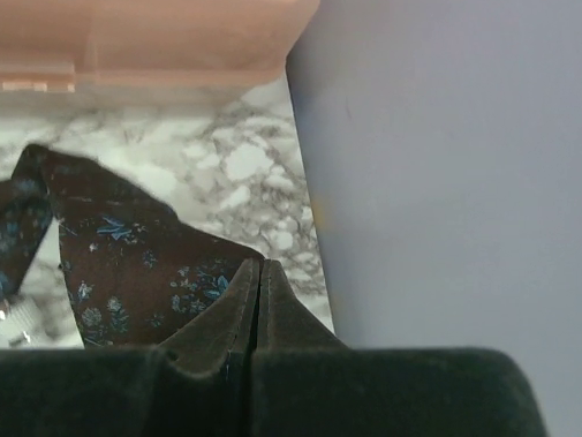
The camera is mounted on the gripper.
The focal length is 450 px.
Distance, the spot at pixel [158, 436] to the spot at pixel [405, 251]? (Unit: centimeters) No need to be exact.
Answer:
The distance is about 41 cm.
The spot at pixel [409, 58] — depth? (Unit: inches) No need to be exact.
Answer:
I'd say 15 in.
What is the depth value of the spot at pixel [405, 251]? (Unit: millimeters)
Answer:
Somewhere near 435 mm.
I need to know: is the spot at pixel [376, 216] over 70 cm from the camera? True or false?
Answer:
False
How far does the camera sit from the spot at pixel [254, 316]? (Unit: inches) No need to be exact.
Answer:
That's 4 in.
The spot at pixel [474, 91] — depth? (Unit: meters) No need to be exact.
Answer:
It's roughly 0.34 m from the lens.
